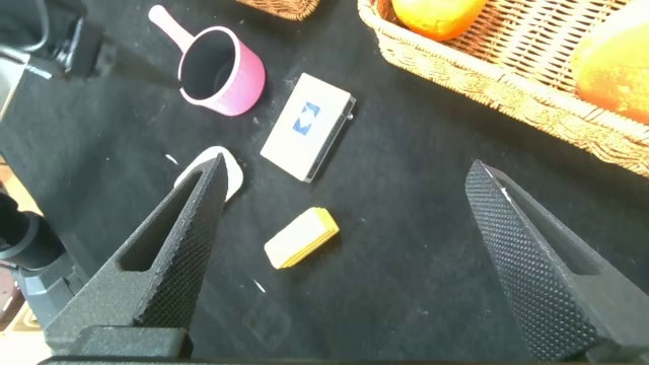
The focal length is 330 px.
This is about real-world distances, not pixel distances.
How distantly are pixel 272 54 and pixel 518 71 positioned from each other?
258mm

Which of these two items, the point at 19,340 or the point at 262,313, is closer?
the point at 262,313

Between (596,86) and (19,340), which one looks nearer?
(596,86)

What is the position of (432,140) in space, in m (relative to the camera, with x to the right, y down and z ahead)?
(0.100, -0.041, 0.298)

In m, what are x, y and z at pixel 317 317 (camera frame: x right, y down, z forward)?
(-0.004, 0.128, 0.320)

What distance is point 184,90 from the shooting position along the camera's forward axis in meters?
0.365

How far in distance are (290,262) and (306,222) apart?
0.142 ft

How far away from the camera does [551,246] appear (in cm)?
8.6

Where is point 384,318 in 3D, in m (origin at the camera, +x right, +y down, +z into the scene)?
(0.056, 0.118, 0.293)

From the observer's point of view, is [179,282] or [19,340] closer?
[179,282]

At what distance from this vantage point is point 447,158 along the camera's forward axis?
0.290 metres

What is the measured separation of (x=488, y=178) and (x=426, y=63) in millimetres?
192

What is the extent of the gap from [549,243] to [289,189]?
0.926 feet

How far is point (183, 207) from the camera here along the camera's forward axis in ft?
0.326

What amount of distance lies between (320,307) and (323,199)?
10.6 cm

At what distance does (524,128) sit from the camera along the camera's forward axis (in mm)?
267

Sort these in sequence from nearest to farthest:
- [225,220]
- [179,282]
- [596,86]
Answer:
[179,282], [596,86], [225,220]

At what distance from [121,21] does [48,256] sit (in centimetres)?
40.2

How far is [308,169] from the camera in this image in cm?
33.0

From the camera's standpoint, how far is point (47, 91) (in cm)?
59.3

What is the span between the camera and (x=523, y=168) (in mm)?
264

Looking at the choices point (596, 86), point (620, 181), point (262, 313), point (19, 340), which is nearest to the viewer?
point (596, 86)

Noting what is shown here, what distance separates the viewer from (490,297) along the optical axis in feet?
0.855
